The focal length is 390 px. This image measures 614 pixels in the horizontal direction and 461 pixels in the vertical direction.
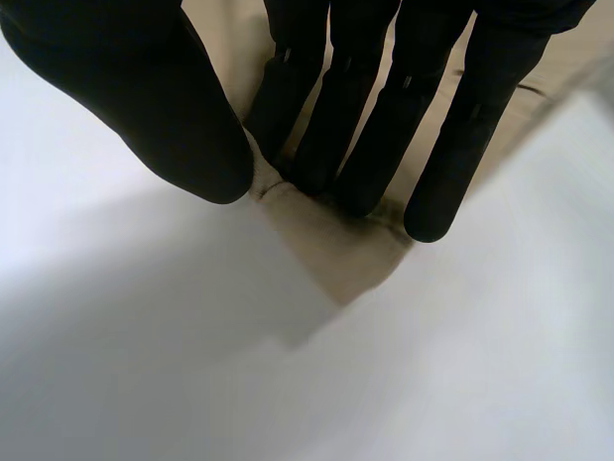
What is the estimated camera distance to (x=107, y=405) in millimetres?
150

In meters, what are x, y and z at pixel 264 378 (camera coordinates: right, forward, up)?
(-0.019, 0.176, -0.066)

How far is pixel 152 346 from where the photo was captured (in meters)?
0.163

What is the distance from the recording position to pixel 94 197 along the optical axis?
0.175 meters

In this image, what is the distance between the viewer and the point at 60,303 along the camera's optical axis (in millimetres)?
156

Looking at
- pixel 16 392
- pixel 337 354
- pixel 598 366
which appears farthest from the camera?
pixel 598 366

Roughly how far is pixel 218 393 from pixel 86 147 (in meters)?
0.128

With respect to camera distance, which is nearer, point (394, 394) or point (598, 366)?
point (394, 394)

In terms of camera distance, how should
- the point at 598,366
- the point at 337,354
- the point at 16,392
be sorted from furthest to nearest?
the point at 598,366 → the point at 337,354 → the point at 16,392

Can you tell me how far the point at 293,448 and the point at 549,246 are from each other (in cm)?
27.0

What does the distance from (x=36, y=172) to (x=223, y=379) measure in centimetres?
12.3

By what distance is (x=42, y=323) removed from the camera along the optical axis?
152mm

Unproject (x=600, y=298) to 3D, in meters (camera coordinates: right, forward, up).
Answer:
(0.238, 0.315, -0.055)

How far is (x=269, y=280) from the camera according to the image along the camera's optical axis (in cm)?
19.1

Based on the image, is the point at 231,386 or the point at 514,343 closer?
the point at 231,386

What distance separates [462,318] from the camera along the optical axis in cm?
24.8

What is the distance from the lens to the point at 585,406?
26.2cm

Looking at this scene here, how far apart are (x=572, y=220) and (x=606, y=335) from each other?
0.107m

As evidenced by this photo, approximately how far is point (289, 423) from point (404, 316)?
8.9 centimetres

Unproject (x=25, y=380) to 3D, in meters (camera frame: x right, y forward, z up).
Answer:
(-0.105, 0.144, -0.056)

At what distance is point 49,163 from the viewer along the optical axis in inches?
6.84

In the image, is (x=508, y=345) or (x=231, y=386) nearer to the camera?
(x=231, y=386)

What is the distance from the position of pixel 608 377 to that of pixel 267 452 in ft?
0.862
